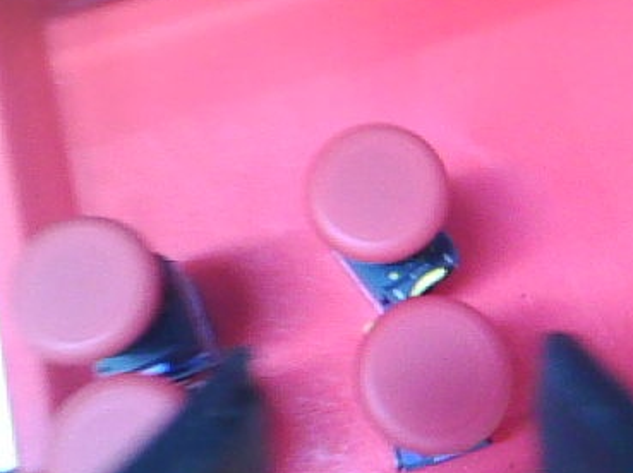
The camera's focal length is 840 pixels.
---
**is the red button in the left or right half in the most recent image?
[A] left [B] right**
[A] left

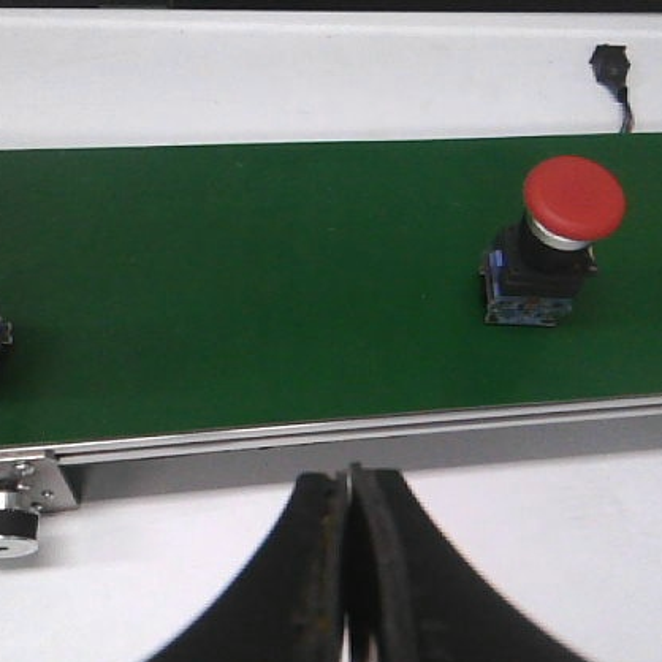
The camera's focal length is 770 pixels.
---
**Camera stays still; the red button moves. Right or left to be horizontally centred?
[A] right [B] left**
[B] left

